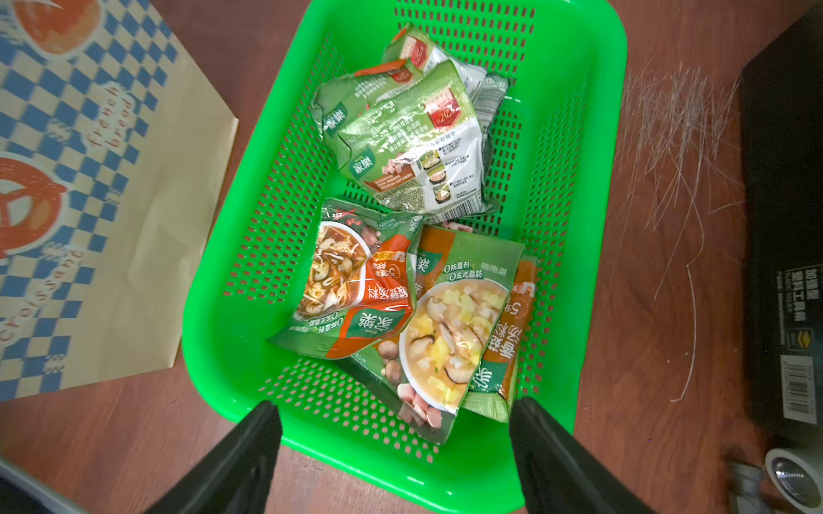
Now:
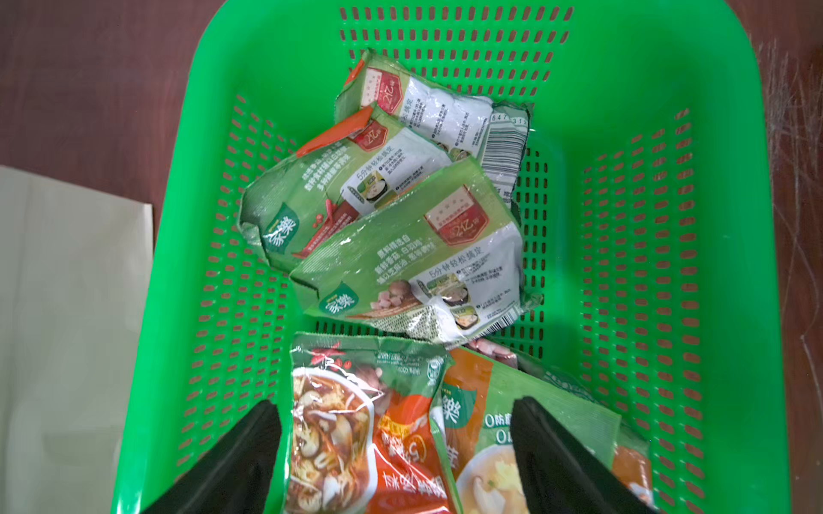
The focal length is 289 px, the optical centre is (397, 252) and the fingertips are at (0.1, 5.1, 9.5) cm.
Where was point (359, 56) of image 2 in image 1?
[403, 26]
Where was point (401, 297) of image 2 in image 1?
[402, 165]
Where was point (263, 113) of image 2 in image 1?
[339, 49]
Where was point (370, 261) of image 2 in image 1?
[387, 133]
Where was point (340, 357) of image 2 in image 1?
[354, 217]
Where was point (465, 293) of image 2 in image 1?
[443, 174]
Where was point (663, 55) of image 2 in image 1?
[580, 40]
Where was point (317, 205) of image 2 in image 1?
[360, 107]
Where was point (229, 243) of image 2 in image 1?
[299, 125]
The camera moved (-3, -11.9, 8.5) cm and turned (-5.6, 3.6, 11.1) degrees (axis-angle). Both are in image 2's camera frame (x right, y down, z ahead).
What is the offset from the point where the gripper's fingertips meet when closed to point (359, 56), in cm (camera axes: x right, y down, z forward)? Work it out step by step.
Match in image 1: (403, 26)
Lens distortion: small, but non-square pixels can throw off triangulation
Depth by eye ≈ 17.9 cm
Right of the camera ≈ -2.4 cm
Down from the camera ≈ -11.4 cm
Offset = (right, down, depth) - fingertips = (-2.4, -11.4, 17.9) - (0.1, 5.1, 9.5) = (-2.5, -16.5, 8.4) cm
Between the fingers? no
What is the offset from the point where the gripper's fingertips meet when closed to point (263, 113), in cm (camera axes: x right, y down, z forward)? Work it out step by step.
Match in image 1: (339, 49)
Lens distortion: small, but non-square pixels can throw off triangulation
Depth by eye ≈ 17.9 cm
Right of the camera ≈ -8.3 cm
Down from the camera ≈ -8.1 cm
Offset = (right, down, depth) - fingertips = (-8.3, -8.1, 17.9) - (0.1, 5.1, 9.5) = (-8.4, -13.2, 8.4) cm
Between the fingers? no
